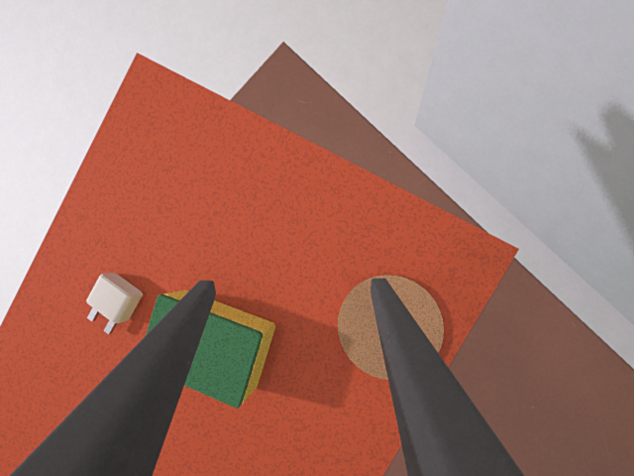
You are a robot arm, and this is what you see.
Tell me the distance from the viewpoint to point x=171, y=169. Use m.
approximately 0.323 m

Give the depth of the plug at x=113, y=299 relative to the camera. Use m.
approximately 0.307 m

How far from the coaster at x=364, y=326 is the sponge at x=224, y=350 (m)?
approximately 0.115 m

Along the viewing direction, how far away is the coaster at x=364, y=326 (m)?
approximately 0.279 m

